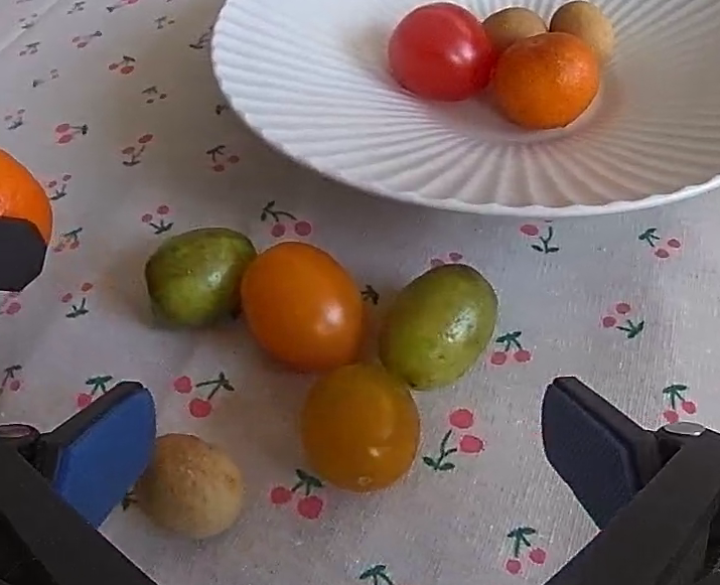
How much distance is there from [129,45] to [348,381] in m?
0.23

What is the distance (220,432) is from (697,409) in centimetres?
12.7

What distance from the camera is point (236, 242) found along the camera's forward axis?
214 millimetres

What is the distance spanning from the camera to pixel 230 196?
25.4 cm

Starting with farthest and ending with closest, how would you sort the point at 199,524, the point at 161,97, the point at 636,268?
1. the point at 161,97
2. the point at 636,268
3. the point at 199,524

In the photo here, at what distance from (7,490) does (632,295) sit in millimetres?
183

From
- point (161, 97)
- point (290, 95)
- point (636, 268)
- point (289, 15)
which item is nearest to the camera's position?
point (636, 268)

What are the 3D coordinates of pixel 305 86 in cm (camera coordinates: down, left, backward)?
(-7.0, 1.9, -25.0)

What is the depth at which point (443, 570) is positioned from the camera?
0.545 ft

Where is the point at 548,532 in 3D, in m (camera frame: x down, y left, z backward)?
(0.058, -0.044, -0.169)

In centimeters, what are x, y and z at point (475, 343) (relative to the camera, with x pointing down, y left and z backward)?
(1.3, -3.0, -19.2)

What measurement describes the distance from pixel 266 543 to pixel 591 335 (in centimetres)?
10.5

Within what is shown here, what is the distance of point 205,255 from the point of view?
0.685 ft

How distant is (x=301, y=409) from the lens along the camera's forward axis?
182mm

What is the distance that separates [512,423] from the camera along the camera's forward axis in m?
0.19

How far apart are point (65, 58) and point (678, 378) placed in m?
0.30

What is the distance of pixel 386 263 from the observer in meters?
0.23

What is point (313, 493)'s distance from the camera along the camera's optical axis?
0.601 feet

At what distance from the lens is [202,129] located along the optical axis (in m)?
0.28

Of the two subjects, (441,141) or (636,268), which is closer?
(636,268)

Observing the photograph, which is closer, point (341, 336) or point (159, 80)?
point (341, 336)

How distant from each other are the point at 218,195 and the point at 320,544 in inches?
5.11

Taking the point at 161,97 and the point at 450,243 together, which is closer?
the point at 450,243
